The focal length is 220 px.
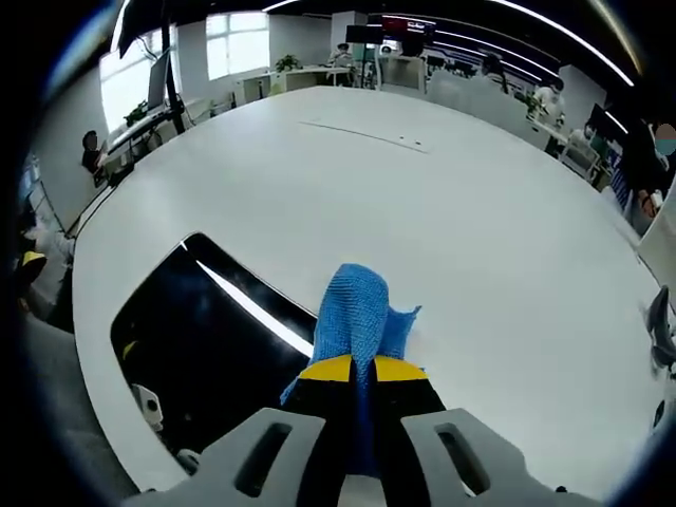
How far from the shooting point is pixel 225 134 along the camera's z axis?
1.324ft

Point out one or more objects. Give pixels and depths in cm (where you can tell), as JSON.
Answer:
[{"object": "mirror", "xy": [201, 339]}, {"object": "blue cloth", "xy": [354, 323], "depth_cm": 11.1}, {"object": "thin strip", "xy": [363, 133], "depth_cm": 36.7}]

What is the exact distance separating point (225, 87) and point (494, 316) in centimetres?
535.6

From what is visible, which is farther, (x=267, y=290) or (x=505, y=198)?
(x=505, y=198)

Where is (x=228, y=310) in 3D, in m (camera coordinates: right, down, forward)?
(-0.086, 0.037, 0.139)

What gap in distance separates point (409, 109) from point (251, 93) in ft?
14.724

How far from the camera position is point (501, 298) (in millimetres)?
157

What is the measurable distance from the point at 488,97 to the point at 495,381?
95.9cm

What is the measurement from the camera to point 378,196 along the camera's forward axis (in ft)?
0.772

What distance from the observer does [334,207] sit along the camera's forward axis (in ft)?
0.723

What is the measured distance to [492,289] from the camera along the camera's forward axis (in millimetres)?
163

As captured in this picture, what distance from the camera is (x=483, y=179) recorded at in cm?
29.0

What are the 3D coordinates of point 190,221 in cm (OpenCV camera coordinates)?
(-18.3, -4.2, 20.7)

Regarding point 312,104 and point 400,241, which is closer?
point 400,241

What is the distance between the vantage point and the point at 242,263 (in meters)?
0.170

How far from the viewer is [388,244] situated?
0.190m

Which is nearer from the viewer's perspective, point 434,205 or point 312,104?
point 434,205
